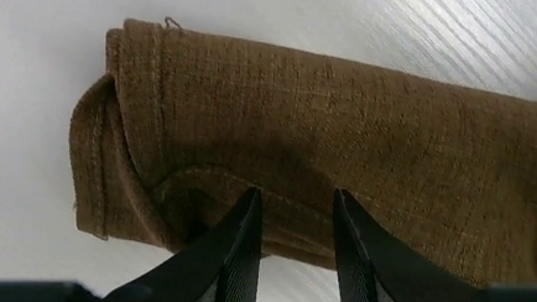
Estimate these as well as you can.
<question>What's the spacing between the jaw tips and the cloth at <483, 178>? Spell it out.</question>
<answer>three inches</answer>
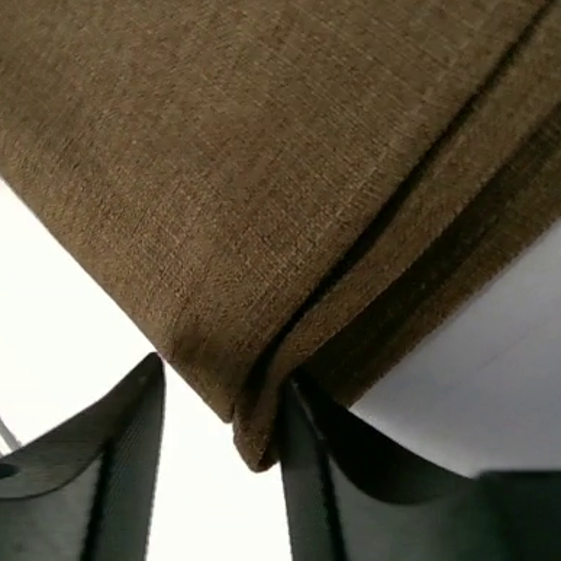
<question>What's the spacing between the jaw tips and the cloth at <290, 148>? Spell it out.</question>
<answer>two inches</answer>
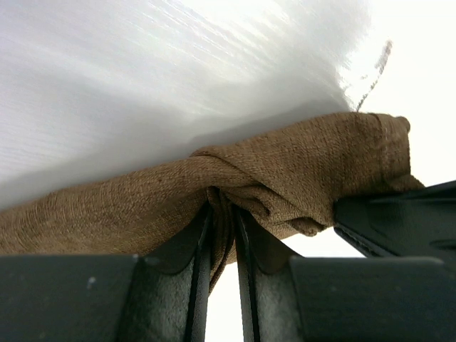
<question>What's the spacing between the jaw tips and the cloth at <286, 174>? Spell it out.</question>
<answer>two inches</answer>
